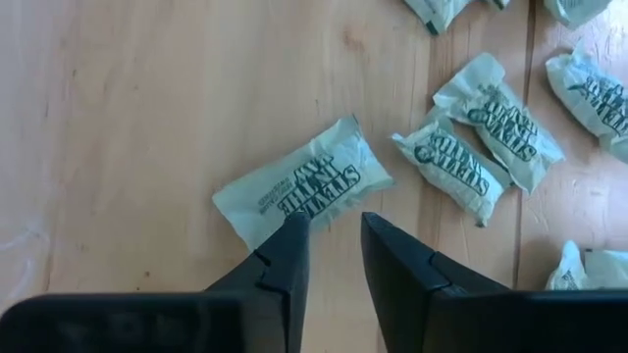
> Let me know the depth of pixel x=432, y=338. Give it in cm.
6.3
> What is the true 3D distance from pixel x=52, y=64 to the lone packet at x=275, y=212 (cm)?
9.3
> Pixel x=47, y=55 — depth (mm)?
110
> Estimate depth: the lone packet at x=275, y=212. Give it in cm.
11.5
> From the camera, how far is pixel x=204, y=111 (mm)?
116
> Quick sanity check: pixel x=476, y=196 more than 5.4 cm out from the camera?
yes
